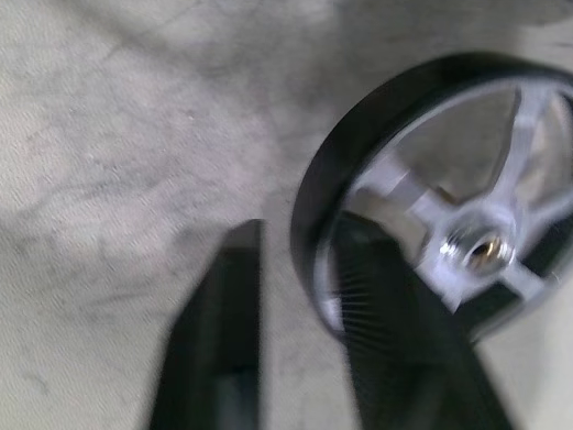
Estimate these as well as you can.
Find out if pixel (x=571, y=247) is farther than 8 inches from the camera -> Nope.
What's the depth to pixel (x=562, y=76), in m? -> 0.096
